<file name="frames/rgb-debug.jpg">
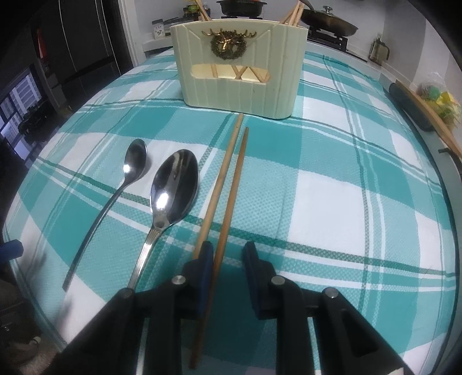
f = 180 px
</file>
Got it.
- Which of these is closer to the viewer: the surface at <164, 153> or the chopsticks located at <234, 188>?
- the chopsticks located at <234, 188>
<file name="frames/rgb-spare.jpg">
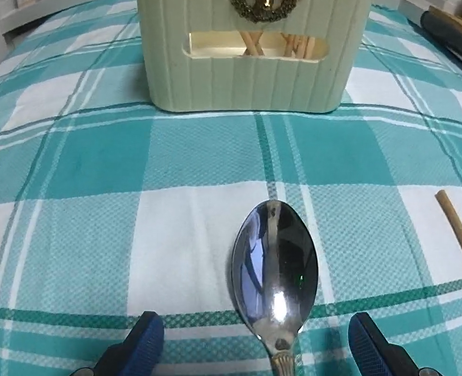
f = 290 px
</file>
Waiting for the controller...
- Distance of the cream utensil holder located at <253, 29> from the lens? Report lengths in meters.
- 0.168 m
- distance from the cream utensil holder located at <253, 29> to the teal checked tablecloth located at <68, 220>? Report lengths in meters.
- 0.163 m
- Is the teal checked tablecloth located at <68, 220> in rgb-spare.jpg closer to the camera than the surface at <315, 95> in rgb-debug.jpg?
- yes
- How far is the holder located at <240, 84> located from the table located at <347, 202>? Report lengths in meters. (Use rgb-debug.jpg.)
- 0.172 m
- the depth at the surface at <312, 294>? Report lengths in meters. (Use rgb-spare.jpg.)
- 0.118 m
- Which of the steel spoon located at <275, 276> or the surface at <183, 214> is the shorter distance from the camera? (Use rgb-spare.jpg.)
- the steel spoon located at <275, 276>
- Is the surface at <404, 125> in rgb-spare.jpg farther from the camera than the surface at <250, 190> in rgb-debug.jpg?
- yes
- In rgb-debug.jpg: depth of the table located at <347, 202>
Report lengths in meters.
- 0.142 m
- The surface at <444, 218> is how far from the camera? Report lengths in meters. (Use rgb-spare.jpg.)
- 0.162 m
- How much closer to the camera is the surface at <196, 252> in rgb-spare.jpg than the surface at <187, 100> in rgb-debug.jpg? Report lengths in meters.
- 0.075 m
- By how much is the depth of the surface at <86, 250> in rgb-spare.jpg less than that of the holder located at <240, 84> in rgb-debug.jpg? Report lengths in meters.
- 0.031 m
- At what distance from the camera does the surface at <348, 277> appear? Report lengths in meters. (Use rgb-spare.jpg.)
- 0.135 m
